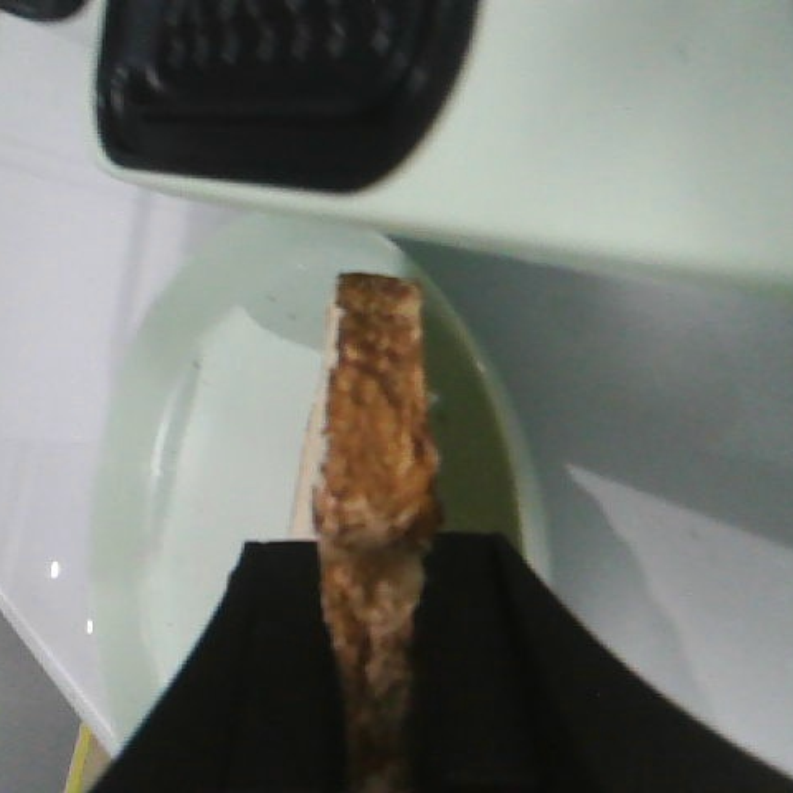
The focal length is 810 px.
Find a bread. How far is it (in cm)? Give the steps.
Location: (379, 516)
Endpoints: (318, 533), (433, 533)
Size in pixels = 433 - 318 = 115 px
Physical size: about 1.2 cm
Distance from the camera = focal length * physical size / size in pixels = 810 * 1.2 / 115 = 8.5 cm
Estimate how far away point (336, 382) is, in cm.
9.5
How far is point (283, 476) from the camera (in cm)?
23.7
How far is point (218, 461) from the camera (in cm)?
26.1
